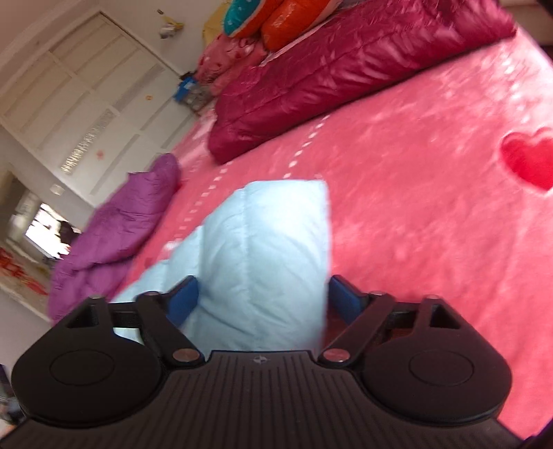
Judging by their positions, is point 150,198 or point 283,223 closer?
point 283,223

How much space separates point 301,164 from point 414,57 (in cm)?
17.5

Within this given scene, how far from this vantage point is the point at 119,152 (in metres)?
2.134

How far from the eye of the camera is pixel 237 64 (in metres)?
1.303

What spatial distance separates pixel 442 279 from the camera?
107 millimetres

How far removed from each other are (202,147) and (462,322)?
749mm

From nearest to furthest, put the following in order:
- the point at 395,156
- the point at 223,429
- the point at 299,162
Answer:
the point at 223,429 < the point at 395,156 < the point at 299,162

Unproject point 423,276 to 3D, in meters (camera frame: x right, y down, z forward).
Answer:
(0.083, 0.029, 0.117)

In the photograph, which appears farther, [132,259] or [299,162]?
[132,259]

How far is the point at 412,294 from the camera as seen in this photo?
0.116m

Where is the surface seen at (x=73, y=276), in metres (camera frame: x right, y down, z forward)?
(-0.402, 0.112, 0.410)

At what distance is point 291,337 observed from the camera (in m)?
0.108

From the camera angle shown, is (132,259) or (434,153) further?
(132,259)

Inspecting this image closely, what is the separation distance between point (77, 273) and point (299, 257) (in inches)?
19.75

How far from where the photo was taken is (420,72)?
21.3 centimetres

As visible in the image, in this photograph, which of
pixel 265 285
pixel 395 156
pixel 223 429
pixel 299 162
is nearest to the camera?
pixel 223 429

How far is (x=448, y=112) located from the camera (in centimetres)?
16.1

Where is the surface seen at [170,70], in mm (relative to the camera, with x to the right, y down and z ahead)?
(-1098, -1703, 2378)

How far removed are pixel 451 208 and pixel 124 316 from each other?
0.171 metres

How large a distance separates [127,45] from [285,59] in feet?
9.475

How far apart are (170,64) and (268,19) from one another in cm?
191.5

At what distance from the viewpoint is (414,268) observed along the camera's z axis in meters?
0.124

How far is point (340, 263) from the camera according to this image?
16.5 cm
